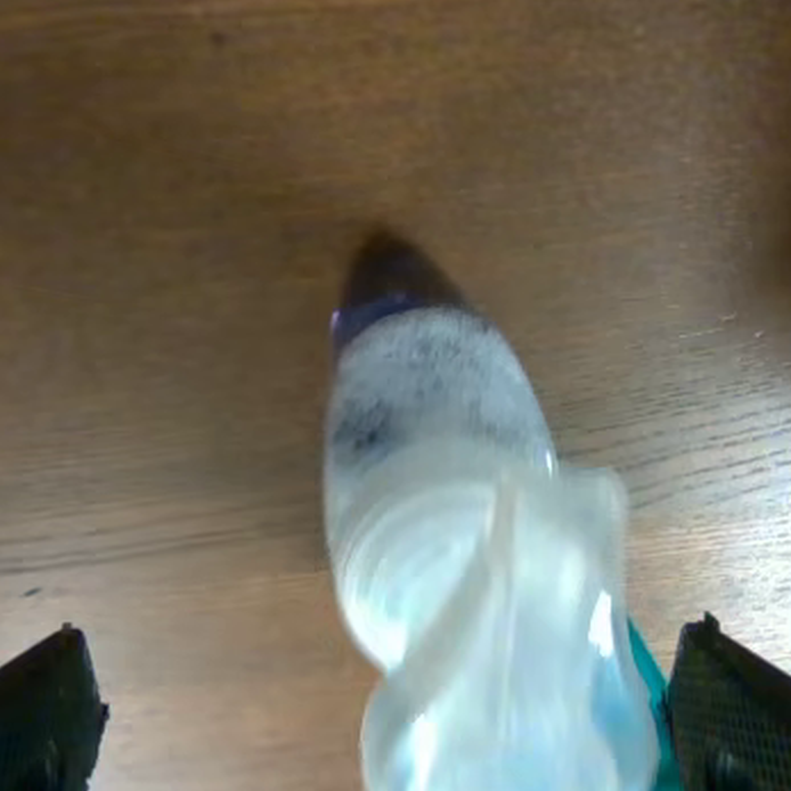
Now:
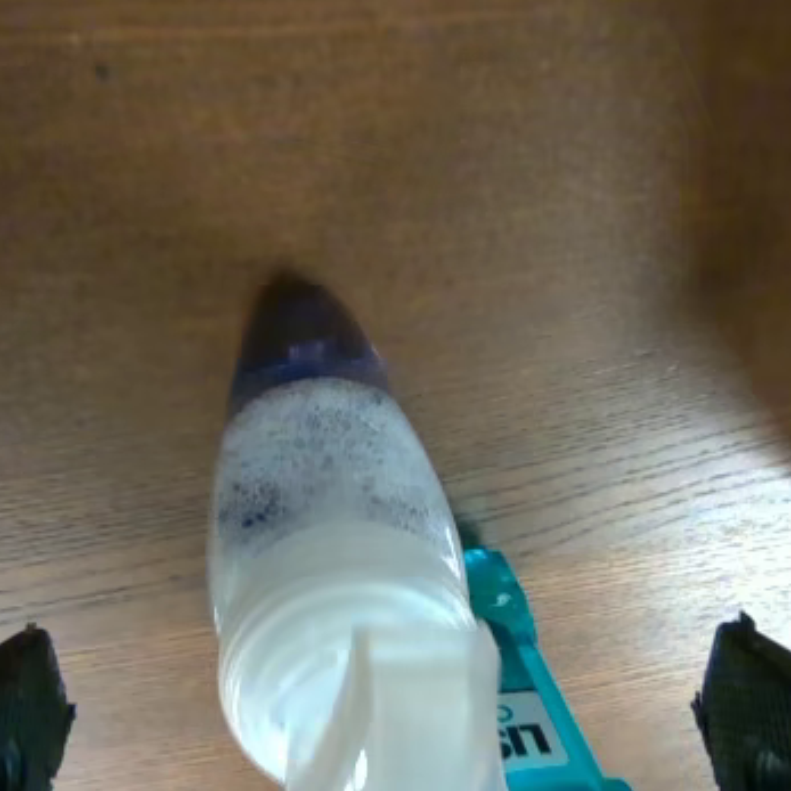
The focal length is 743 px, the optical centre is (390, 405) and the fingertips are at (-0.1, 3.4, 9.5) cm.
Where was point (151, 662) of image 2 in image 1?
[238, 606]
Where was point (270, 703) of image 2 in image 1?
[387, 592]
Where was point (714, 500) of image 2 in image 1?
out of view
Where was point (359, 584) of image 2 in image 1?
[467, 487]
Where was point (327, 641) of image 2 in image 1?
[442, 534]
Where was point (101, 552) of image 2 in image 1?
[201, 497]
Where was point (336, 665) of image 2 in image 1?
[451, 555]
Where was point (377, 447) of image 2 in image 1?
[483, 373]
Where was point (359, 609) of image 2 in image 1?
[468, 510]
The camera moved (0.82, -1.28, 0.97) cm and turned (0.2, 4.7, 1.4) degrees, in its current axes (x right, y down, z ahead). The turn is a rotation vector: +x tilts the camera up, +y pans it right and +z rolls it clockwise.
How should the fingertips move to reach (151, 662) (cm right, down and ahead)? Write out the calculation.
Same point in image 1: (238, 606)
Lens distortion: small
With the camera's turn undone = (238, 606) rotated by (-0.2, -4.7, -1.4) degrees = (178, 617)
Disparity in y = 617 − 662 = -45 px
Pixels from centre = 617 − 405 = 212 px
Depth = (focal length × move down − pixels from centre × move ahead) ÷ disparity = (743 × (-1.28) − 212 × 0.97) ÷ (-45) = (-951.04 − 205.64) ÷ (-45) = -1156.68 ÷ (-45) = 25.7 cm
Right of the camera = (x − centre x) × depth ÷ focal length = (151 − 390) × 25.7 ÷ 743 = -8.3 cm
Down from the camera = (y − centre y) × depth ÷ focal length = (662 − 405) × 25.7 ÷ 743 = 8.9 cm
From the fingertips = (right, down, depth) − fingertips = (-8.3, 8.9, 25.7) − (-0.1, 3.4, 9.5) = (-8.2, 5.5, 16.2) cm
Between the fingers? no
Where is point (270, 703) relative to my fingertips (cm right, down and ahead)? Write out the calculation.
Same point in image 1: (387, 592)
Lens distortion: small
With the camera's turn undone = (387, 592) rotated by (-0.2, -4.7, -1.4) degrees = (331, 596)
Disparity in y = 596 − 703 = -107 px
Pixels from centre = 596 − 405 = 191 px
Depth = (focal length × move down − pixels from centre × move ahead) ÷ disparity = (743 × (-1.28) − 191 × 0.97) ÷ (-107) = (-951.04 − 185.27) ÷ (-107) = -1136.31 ÷ (-107) = 10.6 cm
Right of the camera = (x − centre x) × depth ÷ focal length = (270 − 390) × 10.6 ÷ 743 = -1.7 cm
Down from the camera = (y − centre y) × depth ÷ focal length = (703 − 405) × 10.6 ÷ 743 = 4.3 cm
From the fingertips = (right, down, depth) − fingertips = (-1.7, 4.3, 10.6) − (-0.1, 3.4, 9.5) = (-1.6, 0.9, 1.1) cm
Between the fingers? maybe
